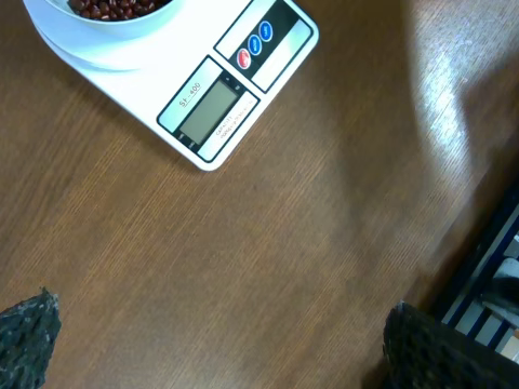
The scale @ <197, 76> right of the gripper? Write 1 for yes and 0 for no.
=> 0
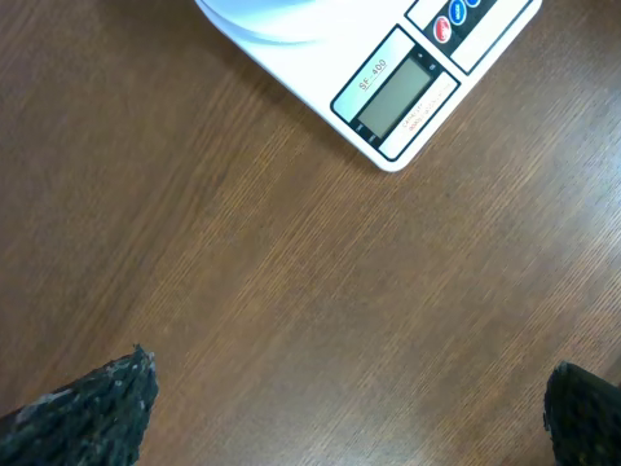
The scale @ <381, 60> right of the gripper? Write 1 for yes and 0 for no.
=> 1
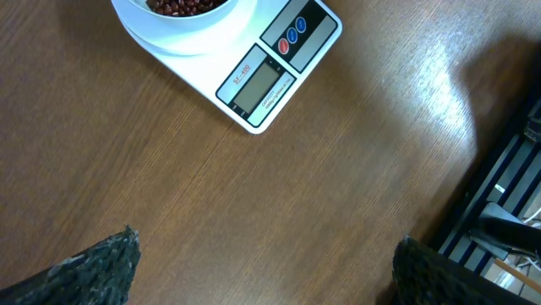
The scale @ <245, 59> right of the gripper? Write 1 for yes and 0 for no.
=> 0
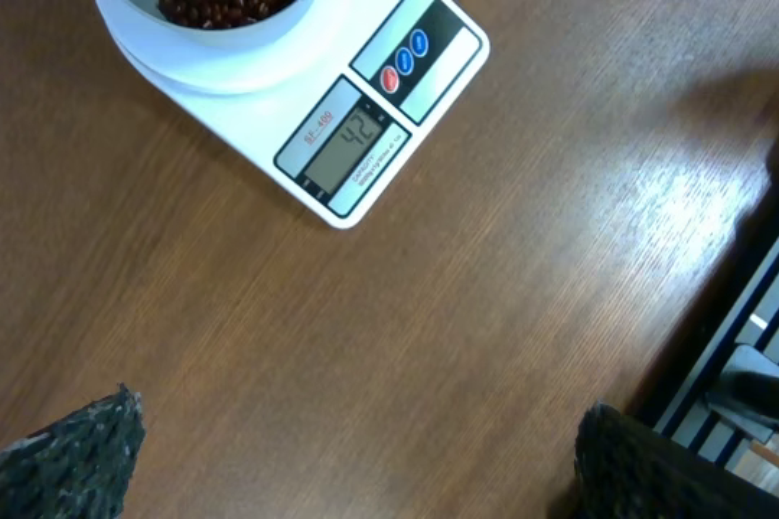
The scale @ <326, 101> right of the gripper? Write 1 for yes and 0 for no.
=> 0
